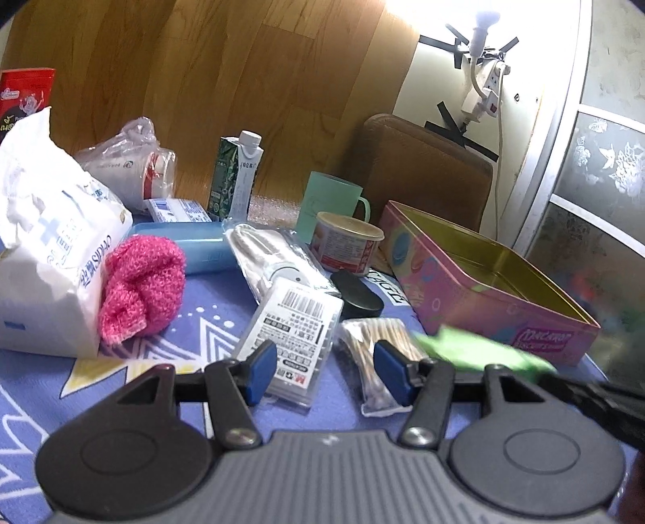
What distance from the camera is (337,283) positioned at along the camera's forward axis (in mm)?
291

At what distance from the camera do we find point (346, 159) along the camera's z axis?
48.7cm

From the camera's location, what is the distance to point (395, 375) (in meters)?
0.12

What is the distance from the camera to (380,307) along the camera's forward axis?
0.27 meters

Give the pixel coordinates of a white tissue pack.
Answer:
[44, 242]

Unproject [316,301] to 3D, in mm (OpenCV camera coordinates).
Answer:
(-10, 17, 216)

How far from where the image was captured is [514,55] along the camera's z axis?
46.6cm

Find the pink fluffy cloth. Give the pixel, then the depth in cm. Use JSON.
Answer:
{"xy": [141, 290], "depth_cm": 14.9}

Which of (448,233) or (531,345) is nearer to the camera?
(531,345)

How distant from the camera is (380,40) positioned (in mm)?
388

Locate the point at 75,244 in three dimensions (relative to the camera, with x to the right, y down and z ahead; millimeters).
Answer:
(-145, -19, 124)

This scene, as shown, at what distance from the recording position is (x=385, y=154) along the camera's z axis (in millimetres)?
478

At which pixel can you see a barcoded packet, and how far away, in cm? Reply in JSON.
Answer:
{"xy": [298, 327], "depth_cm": 19.5}

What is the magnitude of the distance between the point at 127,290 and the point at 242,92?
374 millimetres

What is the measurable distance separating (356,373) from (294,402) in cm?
5.5

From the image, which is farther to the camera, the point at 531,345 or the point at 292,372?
the point at 531,345

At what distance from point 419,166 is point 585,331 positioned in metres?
0.40

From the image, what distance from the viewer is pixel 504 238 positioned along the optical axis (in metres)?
0.69

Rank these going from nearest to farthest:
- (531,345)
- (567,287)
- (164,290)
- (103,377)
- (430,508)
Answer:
(430,508) < (103,377) < (164,290) < (531,345) < (567,287)

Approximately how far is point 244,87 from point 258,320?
0.38 m
